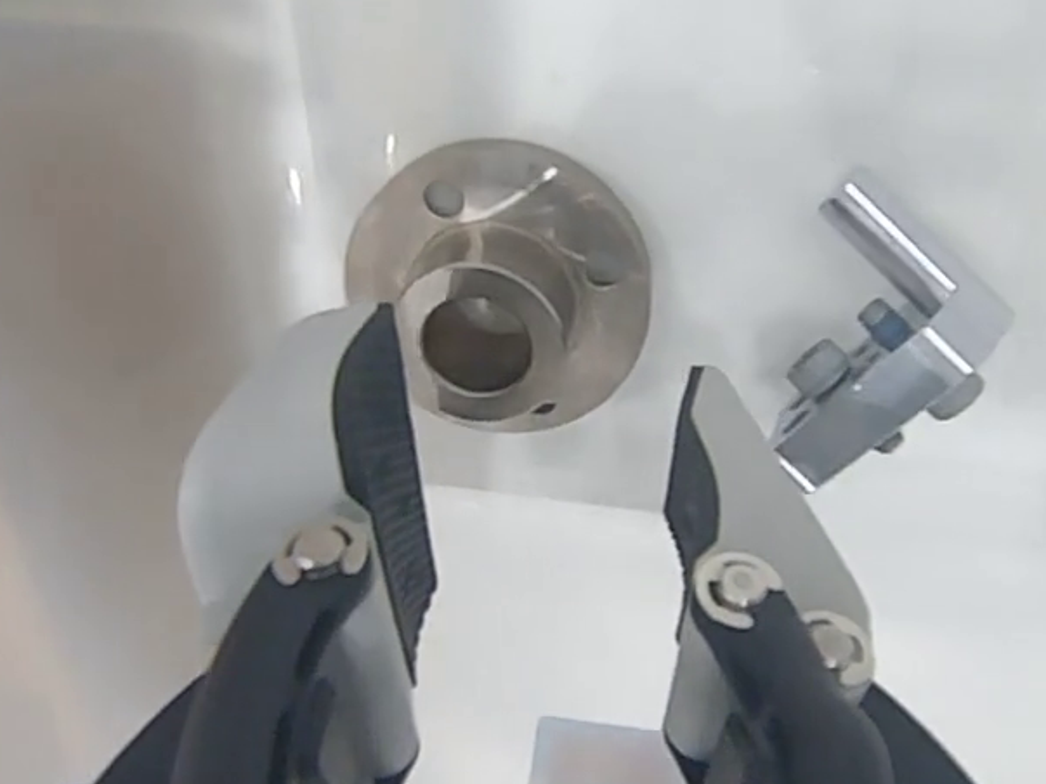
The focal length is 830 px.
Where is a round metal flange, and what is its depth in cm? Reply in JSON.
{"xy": [512, 266], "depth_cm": 13.1}
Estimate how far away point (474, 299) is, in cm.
13.4
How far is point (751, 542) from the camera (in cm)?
9.7
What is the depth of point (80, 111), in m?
0.102
